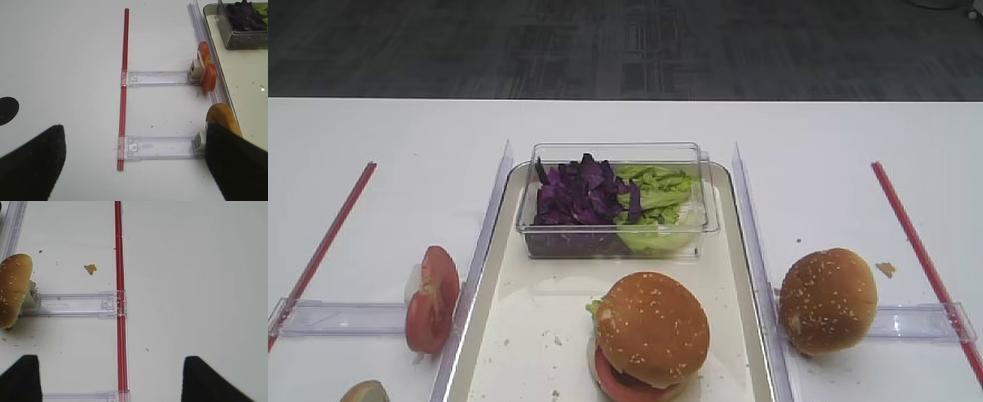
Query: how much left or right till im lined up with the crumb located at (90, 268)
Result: 2.8 cm to the left
